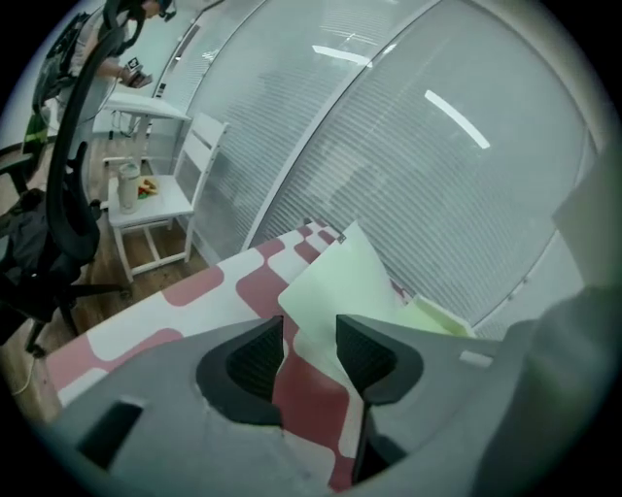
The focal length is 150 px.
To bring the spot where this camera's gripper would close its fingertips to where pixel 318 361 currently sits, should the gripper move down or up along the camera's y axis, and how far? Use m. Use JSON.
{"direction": "down", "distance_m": 0.069}

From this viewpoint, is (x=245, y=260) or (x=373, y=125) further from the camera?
(x=373, y=125)

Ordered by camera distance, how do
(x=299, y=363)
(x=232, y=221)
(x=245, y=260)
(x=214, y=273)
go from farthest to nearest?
(x=232, y=221) > (x=245, y=260) > (x=214, y=273) > (x=299, y=363)

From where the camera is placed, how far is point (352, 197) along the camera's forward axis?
0.486 m

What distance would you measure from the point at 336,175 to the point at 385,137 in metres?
0.210

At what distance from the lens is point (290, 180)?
53.8 cm

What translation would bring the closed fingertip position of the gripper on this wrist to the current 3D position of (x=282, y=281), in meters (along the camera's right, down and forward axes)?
(-0.049, -0.004, 0.087)

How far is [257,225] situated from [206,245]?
1.632 feet

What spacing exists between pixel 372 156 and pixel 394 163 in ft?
0.242

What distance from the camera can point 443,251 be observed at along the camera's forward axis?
42.5 cm

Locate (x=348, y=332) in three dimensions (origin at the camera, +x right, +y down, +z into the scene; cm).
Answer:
(2.5, 6.0, 9.1)

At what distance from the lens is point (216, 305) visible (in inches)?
4.77

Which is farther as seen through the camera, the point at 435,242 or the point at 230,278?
the point at 435,242

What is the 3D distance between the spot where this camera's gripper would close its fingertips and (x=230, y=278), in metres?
0.111

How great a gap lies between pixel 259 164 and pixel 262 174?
1.93 inches

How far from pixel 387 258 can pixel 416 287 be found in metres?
0.179

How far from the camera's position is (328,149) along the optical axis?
45.7 cm

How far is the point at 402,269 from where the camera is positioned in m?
0.497

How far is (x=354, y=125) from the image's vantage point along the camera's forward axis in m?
0.402

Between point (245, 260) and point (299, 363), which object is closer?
point (299, 363)

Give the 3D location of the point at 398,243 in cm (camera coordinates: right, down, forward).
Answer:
(31.0, -1.2, 47.7)

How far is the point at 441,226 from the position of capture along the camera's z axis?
40.6 cm

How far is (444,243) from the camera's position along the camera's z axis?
1.367ft

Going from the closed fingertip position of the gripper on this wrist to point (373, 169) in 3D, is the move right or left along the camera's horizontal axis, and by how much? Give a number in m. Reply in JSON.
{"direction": "right", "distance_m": 0.197}

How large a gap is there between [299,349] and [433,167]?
0.594 meters

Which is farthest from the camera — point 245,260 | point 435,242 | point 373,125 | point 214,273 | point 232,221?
point 232,221

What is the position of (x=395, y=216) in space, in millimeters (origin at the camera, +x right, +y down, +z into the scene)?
(284, -101, 456)
